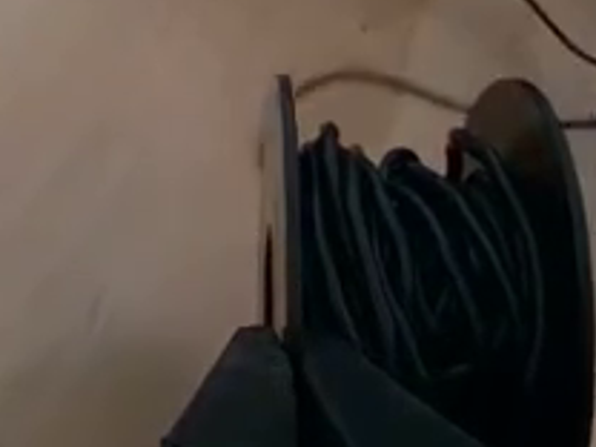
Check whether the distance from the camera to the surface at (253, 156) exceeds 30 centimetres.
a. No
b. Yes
a.

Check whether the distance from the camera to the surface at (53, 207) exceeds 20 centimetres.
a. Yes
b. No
b.

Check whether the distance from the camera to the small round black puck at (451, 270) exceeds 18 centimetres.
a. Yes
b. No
b.

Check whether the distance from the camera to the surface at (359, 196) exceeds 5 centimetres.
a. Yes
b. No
a.

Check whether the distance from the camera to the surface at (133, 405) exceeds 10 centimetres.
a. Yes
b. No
a.

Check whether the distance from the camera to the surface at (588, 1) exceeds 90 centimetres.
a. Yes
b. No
b.

